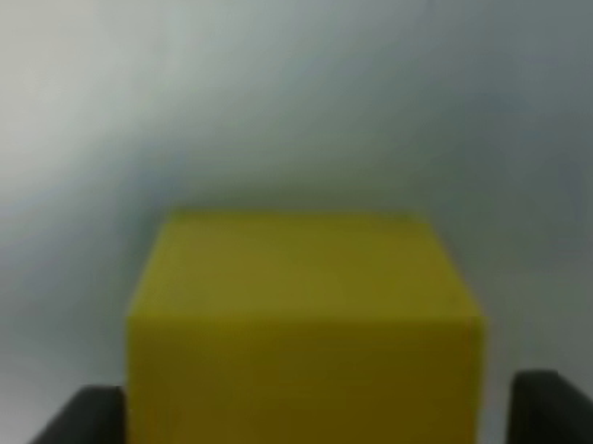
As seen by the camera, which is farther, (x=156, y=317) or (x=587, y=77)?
(x=587, y=77)

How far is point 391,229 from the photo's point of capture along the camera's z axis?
0.420 feet

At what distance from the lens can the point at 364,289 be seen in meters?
0.11

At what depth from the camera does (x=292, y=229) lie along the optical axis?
12.7 centimetres

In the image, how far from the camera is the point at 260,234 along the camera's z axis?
0.411 feet

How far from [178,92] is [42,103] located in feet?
0.06

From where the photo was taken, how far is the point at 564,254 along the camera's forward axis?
0.14 meters

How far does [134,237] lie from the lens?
130mm

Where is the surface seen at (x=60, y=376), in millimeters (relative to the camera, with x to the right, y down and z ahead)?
(-36, 24, 135)

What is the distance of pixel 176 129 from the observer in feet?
0.41

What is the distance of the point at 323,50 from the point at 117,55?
2.9cm

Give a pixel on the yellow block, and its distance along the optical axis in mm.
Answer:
[304, 347], 101 mm

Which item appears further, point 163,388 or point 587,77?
point 587,77

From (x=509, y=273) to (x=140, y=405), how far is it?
6.2 cm

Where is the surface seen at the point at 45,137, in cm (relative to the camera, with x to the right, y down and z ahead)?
(-3.5, -1.2, 12.5)

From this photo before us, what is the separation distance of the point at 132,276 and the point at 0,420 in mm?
31

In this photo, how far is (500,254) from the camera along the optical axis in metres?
0.13
